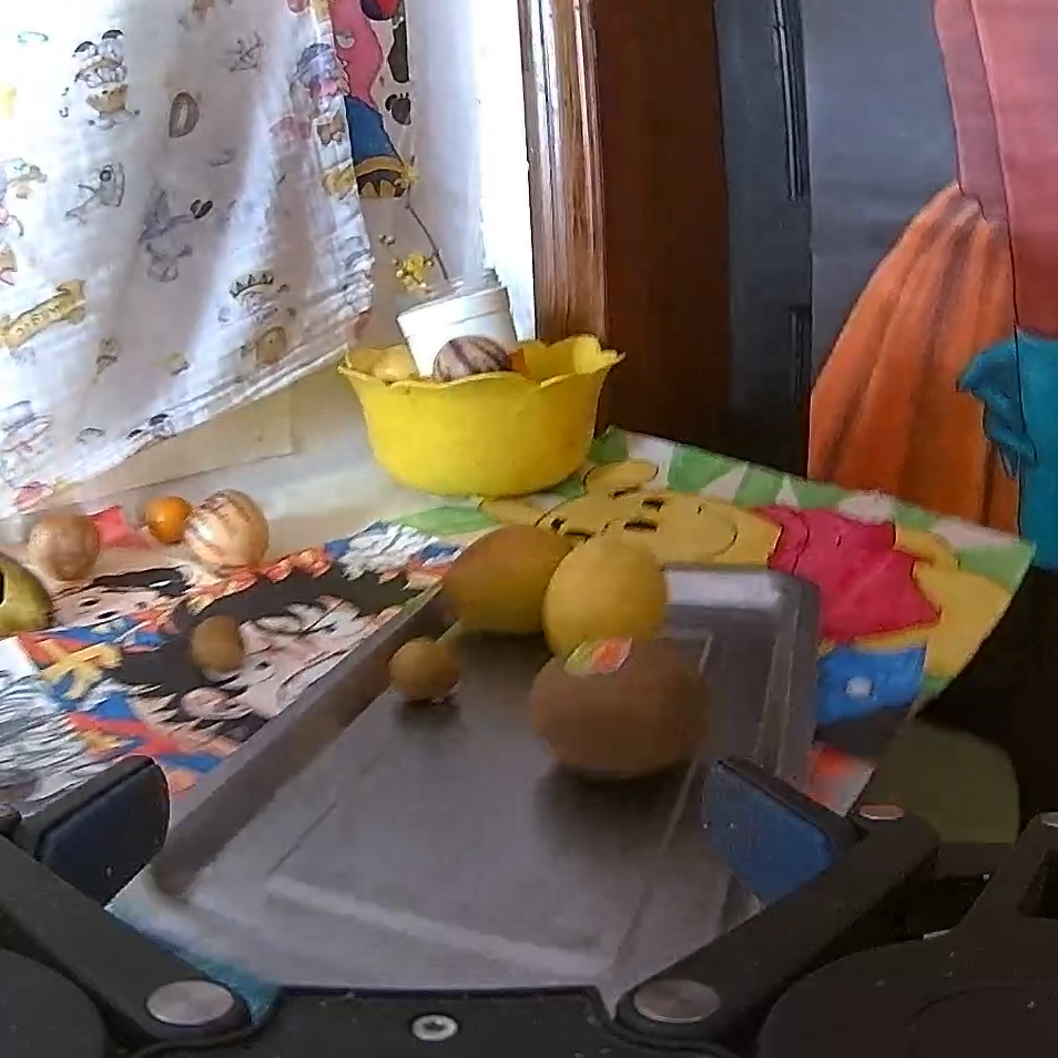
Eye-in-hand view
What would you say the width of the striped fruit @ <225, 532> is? roughly 5.1 cm
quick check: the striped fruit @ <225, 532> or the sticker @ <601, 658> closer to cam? the sticker
